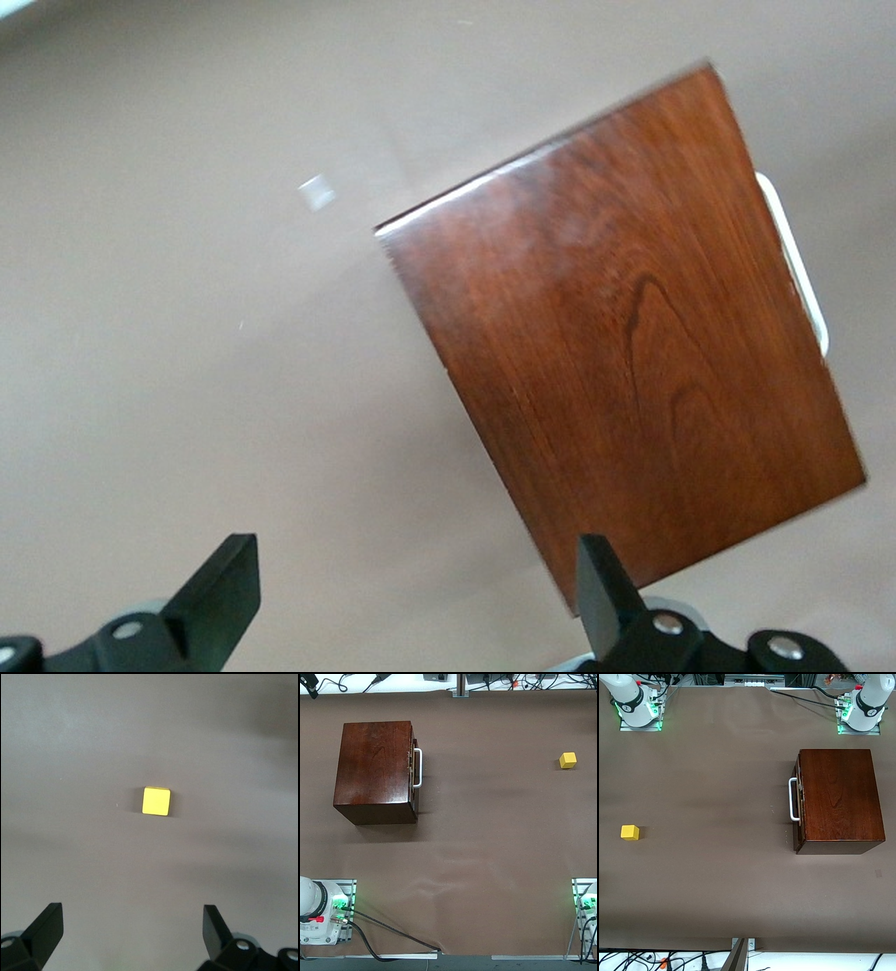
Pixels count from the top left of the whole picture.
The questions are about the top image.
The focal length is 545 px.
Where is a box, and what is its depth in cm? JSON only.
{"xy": [630, 322], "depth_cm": 39.0}
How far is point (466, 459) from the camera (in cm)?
62.5
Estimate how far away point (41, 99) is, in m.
0.548
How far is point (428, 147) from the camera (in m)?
0.564
